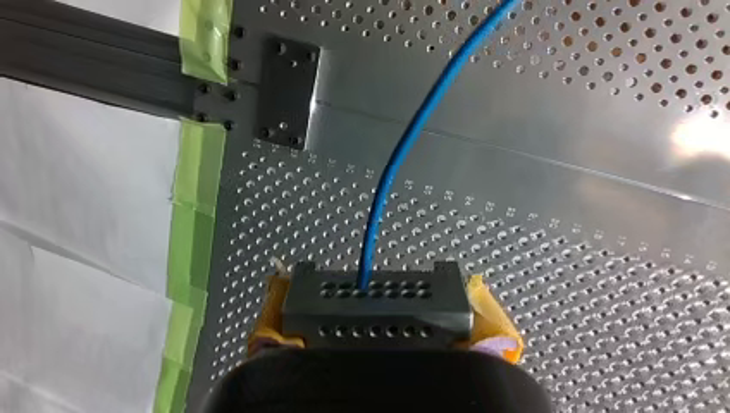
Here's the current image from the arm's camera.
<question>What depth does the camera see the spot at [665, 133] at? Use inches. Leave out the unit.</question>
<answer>17.3</answer>
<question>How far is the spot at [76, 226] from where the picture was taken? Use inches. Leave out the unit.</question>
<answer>24.1</answer>
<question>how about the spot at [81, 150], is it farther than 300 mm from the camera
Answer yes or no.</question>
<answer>Yes</answer>
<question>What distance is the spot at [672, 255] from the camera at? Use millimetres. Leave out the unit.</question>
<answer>468</answer>
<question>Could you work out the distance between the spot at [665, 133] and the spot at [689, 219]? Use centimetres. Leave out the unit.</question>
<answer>8.0</answer>
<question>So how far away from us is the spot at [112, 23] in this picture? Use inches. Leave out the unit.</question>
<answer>20.7</answer>
